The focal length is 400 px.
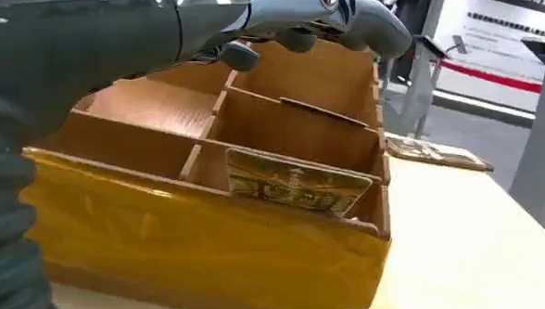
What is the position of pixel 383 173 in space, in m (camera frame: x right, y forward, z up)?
(0.062, 0.216, -0.010)

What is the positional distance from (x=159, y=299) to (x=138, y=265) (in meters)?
0.023

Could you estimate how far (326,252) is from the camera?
0.616ft

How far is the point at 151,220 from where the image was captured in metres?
0.191

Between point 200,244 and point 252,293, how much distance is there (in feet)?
0.122

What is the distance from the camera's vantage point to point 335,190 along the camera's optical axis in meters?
0.160

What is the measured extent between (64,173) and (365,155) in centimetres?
16.1

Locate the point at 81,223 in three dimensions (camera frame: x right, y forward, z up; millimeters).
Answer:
(-90, 196, -32)

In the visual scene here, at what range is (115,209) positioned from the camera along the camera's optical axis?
7.51 inches

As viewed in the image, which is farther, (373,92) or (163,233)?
(373,92)

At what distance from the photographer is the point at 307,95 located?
12.53 inches

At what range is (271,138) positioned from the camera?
0.253 meters

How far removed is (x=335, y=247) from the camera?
0.186 meters

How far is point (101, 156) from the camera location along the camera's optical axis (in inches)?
8.65

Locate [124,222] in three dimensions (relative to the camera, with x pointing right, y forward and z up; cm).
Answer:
(-6.8, 19.3, -3.2)

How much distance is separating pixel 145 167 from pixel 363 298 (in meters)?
0.132

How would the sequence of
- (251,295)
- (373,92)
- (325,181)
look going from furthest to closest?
(373,92), (251,295), (325,181)

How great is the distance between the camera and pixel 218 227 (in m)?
0.188

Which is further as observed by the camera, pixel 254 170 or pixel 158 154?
pixel 158 154

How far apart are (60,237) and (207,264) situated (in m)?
0.072

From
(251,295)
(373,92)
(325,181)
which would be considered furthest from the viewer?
(373,92)

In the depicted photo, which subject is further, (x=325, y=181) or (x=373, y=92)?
(x=373, y=92)
